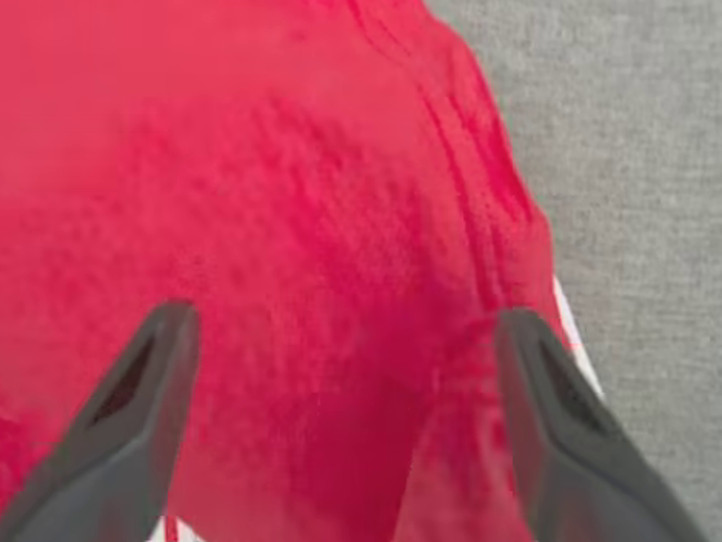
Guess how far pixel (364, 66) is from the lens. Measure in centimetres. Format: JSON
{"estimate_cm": 16.6}
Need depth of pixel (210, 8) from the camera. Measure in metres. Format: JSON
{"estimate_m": 0.172}
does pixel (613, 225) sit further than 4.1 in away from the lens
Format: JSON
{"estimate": true}
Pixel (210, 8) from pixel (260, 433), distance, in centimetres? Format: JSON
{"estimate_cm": 9.8}
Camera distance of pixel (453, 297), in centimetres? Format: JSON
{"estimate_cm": 16.6}
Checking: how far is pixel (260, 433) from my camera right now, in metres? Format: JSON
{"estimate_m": 0.169}
